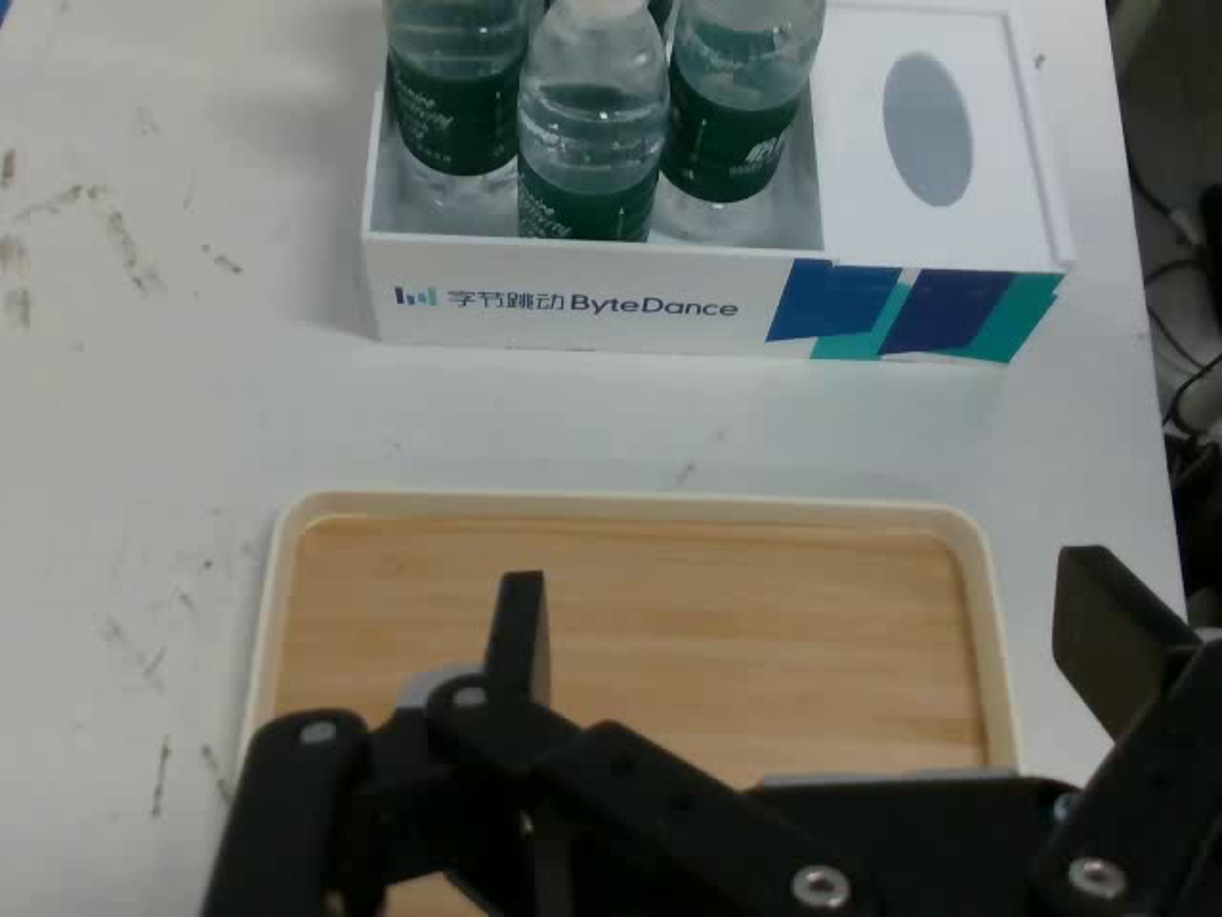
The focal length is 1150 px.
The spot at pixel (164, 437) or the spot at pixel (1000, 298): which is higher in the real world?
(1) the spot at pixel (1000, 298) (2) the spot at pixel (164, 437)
1
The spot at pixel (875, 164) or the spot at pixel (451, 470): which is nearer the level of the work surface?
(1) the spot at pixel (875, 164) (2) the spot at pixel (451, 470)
2
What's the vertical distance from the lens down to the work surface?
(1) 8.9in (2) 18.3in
2
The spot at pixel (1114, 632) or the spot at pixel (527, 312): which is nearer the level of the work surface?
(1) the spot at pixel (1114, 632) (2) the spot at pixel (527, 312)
2
